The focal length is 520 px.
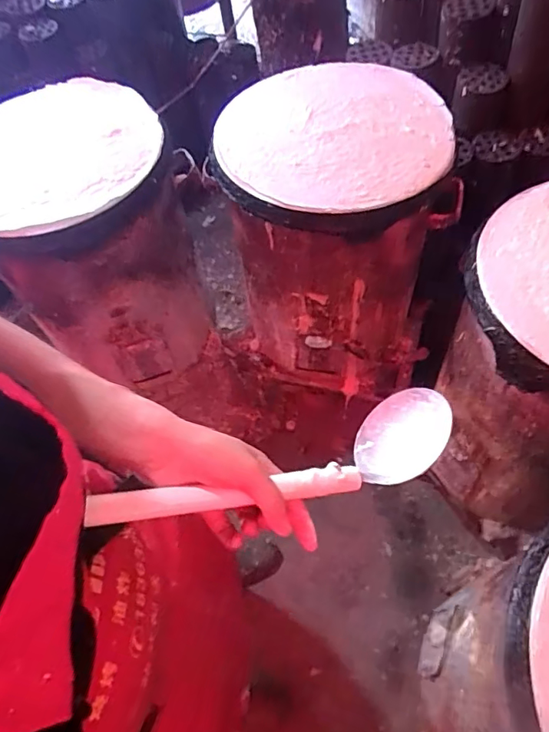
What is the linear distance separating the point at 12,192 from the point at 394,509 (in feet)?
3.297

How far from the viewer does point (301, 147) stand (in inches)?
31.46

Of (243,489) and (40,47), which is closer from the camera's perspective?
(243,489)

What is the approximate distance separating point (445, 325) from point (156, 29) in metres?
1.122

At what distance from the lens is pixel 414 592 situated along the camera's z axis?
1.200 metres

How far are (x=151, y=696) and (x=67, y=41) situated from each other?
1500 mm

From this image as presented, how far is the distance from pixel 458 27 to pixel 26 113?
81.4cm

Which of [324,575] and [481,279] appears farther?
[324,575]

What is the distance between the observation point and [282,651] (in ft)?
3.857

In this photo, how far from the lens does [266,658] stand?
1170 millimetres

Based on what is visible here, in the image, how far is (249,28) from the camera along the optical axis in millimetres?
2190

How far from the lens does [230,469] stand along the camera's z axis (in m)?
0.377

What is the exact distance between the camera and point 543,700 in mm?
422

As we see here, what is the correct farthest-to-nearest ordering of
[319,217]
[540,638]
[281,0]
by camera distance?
[281,0] > [319,217] > [540,638]

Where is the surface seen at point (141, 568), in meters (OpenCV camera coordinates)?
(-0.112, 0.171, 0.441)

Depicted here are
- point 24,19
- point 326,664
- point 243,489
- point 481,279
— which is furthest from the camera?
point 24,19

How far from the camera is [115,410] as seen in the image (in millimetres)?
380

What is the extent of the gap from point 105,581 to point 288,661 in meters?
0.928

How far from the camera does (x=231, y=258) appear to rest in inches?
67.17

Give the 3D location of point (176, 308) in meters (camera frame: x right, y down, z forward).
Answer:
(-0.198, -0.116, 1.046)

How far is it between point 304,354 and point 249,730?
2.638ft

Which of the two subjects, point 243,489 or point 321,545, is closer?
point 243,489

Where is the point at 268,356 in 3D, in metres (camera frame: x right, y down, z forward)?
(-0.013, -0.022, 1.163)
